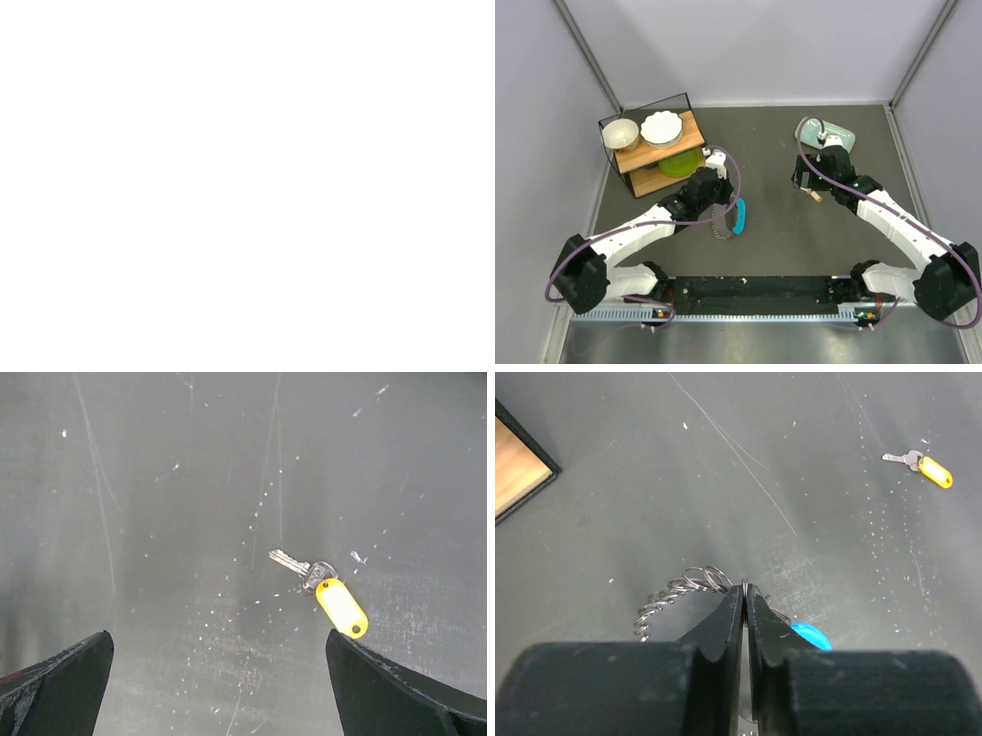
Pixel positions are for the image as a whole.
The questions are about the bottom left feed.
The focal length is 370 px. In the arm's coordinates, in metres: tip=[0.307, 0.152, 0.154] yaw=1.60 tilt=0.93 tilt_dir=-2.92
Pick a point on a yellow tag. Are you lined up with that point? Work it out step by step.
Yellow tag: pixel (325, 587)
Spot straight below the gripper: (265, 621)
Gap right in the image: about 0.045 m
Gap up in the image: about 0.027 m
Image right, in the arm's axes = (cos(yaw), sin(yaw)) = (cos(1.60), sin(1.60)) = (-0.029, 1.000)
Image up, in the arm's axes = (-sin(yaw), cos(yaw)) = (-1.000, -0.029)
Move = gap right * image right + gap up * image up = 0.045 * (-0.029, 1.000) + 0.027 * (-1.000, -0.029) = (-0.028, 0.044) m
New position = tip + move = (0.307, 0.152) + (-0.028, 0.044) = (0.279, 0.196) m
Length of the move = sqrt((-0.028)^2 + 0.044^2) = 0.052 m
Lined up (within 0.02 m)? 0.052 >= 0.02, so no
